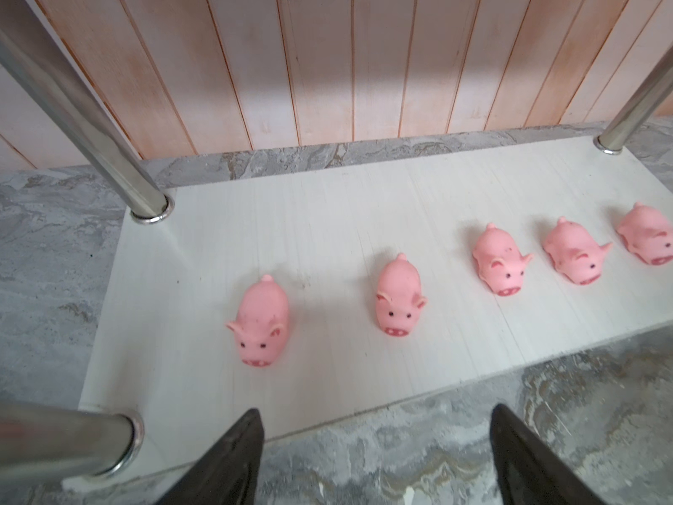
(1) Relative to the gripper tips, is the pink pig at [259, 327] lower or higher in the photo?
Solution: higher
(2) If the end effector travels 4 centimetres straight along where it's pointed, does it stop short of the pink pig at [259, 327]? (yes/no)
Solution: yes
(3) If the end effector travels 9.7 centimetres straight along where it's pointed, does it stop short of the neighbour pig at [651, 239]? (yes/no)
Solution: yes
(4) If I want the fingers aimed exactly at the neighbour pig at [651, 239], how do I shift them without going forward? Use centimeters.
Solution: 21.5 centimetres right, then 0.1 centimetres up
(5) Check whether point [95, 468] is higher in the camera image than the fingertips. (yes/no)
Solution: no
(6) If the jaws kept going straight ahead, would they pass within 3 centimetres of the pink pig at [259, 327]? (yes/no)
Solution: no
